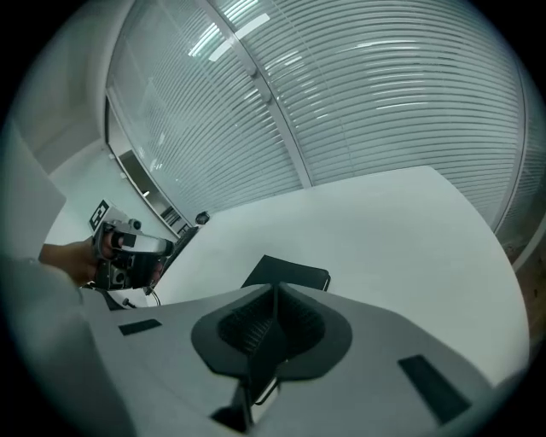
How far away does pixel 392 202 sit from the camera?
23.5 cm

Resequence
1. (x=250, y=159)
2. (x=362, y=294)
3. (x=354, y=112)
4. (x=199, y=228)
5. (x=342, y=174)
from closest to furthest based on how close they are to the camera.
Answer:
(x=362, y=294), (x=354, y=112), (x=342, y=174), (x=250, y=159), (x=199, y=228)

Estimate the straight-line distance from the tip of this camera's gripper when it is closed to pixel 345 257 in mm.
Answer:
175

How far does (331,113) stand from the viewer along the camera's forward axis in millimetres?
316

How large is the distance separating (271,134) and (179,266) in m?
0.71

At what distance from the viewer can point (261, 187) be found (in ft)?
1.94

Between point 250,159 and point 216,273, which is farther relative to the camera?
point 250,159

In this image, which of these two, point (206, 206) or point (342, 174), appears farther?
point (206, 206)

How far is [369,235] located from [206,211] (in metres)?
0.96

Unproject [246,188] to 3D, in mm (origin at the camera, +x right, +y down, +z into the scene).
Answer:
(-136, -147, 627)

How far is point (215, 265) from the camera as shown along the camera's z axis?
15.49 inches

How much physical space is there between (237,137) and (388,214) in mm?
576

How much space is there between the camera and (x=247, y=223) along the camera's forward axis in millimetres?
491

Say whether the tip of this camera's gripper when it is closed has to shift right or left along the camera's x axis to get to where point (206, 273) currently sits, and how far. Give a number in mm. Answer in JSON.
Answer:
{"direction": "left", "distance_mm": 218}

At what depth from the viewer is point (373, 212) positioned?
0.25 metres

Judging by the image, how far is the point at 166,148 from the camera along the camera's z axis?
2.138 feet

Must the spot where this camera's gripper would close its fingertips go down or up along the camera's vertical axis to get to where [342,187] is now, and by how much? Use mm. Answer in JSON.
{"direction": "up", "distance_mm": 148}

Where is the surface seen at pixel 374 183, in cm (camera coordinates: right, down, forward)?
(29.2, -10.0, 31.0)

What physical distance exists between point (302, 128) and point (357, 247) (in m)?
0.40

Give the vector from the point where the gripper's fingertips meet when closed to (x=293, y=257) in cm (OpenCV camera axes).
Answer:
(5.0, 3.4, 16.7)

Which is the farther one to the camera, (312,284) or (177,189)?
(177,189)

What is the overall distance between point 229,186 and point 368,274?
676 millimetres

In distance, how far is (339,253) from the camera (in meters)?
0.22

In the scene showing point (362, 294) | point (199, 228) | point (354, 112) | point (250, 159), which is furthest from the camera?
point (199, 228)

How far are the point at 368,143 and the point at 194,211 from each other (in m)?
1.15

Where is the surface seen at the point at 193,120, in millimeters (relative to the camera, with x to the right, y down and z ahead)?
(-392, -475, 481)

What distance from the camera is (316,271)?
0.661 feet
